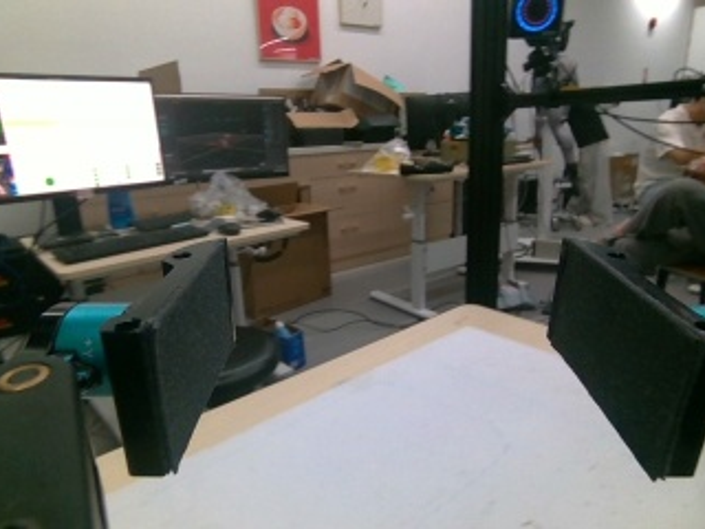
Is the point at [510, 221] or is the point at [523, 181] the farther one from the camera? the point at [523, 181]
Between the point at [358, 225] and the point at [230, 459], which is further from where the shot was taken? the point at [358, 225]
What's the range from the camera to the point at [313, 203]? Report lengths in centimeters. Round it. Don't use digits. two hundred ninety-four centimetres
